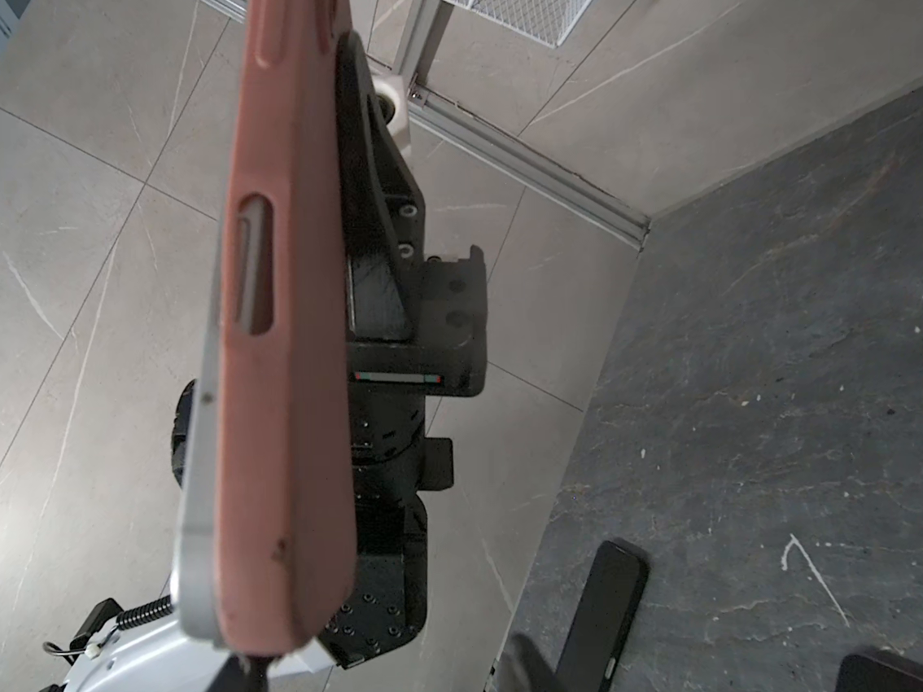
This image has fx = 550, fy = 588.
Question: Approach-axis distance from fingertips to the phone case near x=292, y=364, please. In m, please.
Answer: 0.007

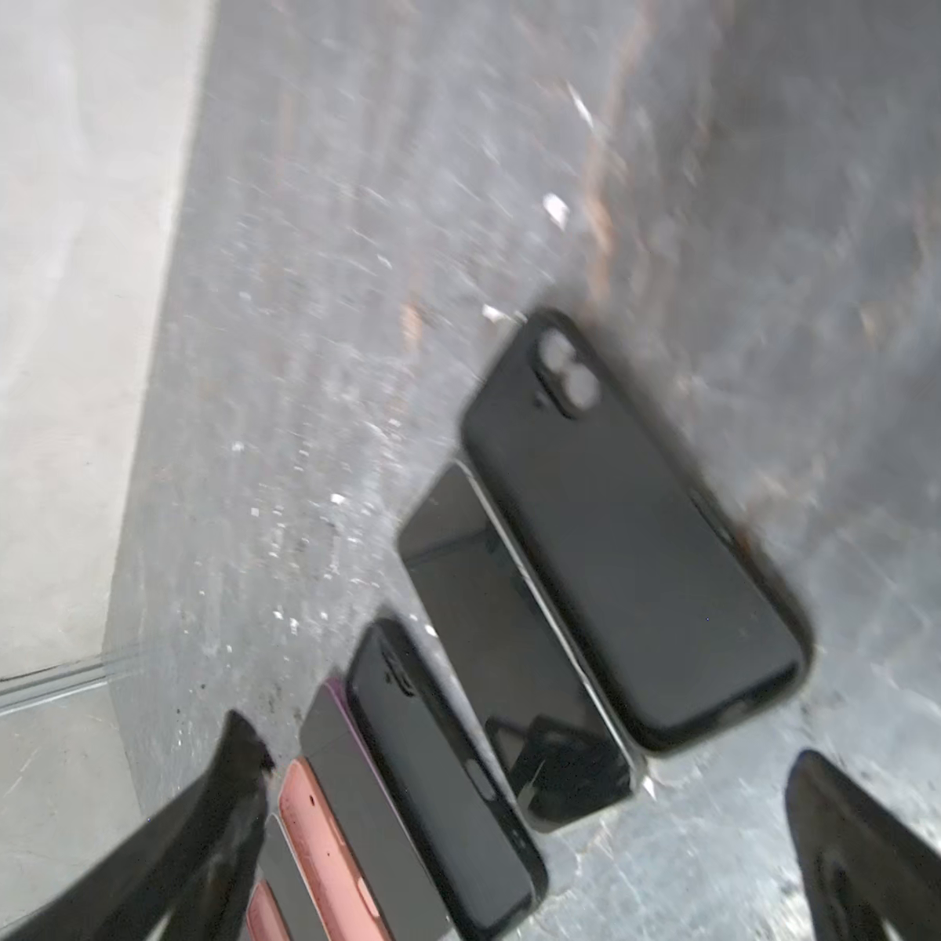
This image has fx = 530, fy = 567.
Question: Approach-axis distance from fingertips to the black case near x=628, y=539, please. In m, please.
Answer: 0.101

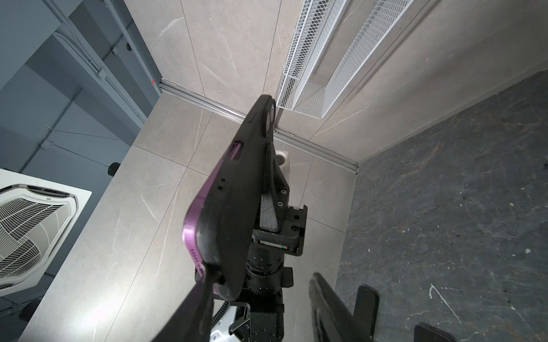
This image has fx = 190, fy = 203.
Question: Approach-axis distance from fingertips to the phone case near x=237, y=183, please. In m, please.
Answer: 0.033

